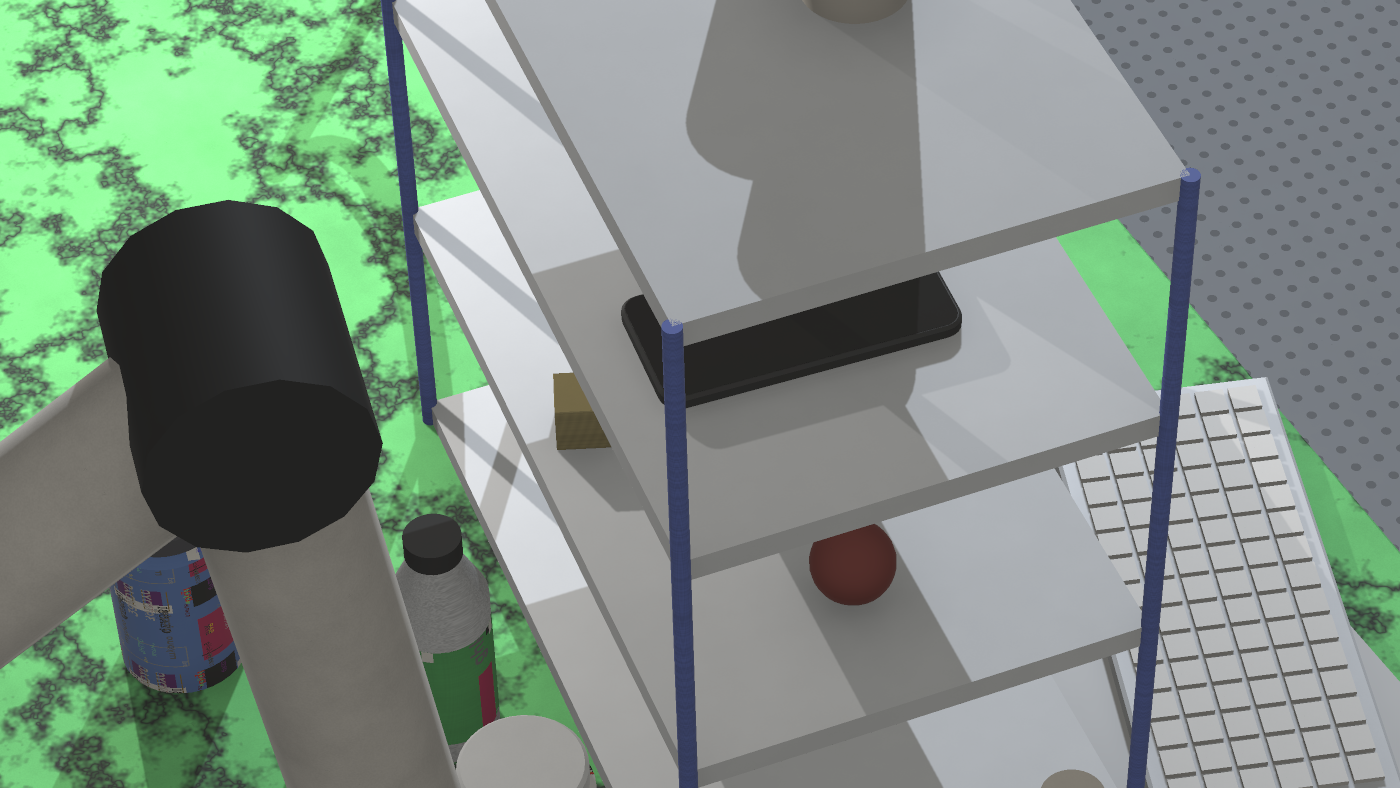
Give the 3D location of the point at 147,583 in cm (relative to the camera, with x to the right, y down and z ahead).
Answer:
(-28.5, 9.8, 216.3)

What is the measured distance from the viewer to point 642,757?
7.151 feet

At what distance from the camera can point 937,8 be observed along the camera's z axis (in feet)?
6.221

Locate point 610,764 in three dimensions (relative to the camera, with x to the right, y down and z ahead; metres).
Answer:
(-0.047, 0.193, 2.177)

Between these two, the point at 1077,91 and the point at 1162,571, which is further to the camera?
the point at 1162,571

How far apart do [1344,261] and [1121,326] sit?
1.314 m

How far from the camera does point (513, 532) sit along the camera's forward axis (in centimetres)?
228.9

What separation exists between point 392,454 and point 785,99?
1.842ft

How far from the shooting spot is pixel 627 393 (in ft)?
6.375

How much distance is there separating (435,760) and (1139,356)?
0.854 meters

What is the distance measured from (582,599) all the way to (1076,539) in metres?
0.309

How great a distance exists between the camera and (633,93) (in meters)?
1.861

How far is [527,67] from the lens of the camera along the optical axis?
6.178 ft

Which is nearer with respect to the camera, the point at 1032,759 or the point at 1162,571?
the point at 1162,571

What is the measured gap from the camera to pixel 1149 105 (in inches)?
150.45

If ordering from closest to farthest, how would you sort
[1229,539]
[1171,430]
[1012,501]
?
[1171,430] < [1012,501] < [1229,539]

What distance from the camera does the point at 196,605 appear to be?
218.0cm
